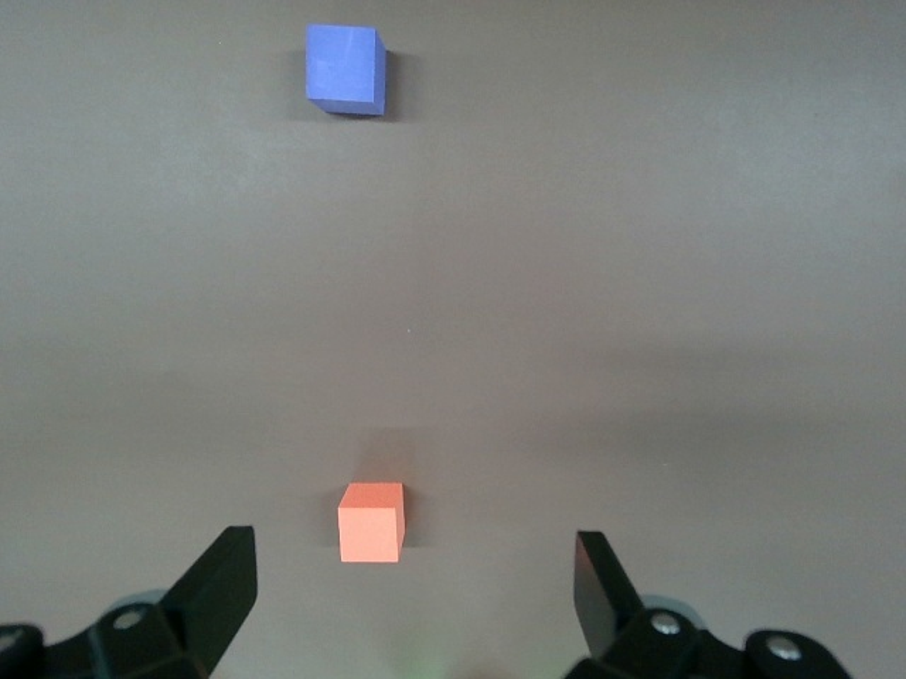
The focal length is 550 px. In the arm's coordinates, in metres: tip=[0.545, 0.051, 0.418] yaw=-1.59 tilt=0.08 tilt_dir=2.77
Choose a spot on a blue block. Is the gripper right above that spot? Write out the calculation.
Blue block: pixel (344, 55)
Going straight down, the gripper lands at: (452, 322)
Gap right in the picture ≈ -0.088 m
Gap up in the picture ≈ 0.243 m
Picture right, in the arm's axes = (cos(yaw), sin(yaw)) = (cos(-1.59), sin(-1.59)) = (-0.019, -1.000)
Picture up, in the arm's axes = (-sin(yaw), cos(yaw)) = (1.000, -0.019)
Move = gap right × picture right + gap up × picture up = -0.088 × (-0.019, -1.000) + 0.243 × (1.000, -0.019) = (0.245, 0.083) m
Goal = tip + move = (0.545, 0.051) + (0.245, 0.083) = (0.790, 0.134) m
Distance to move = √(0.245² + 0.083²) = 0.259 m
Lined up (within 0.02 m)? 0.259 ≥ 0.02, so no
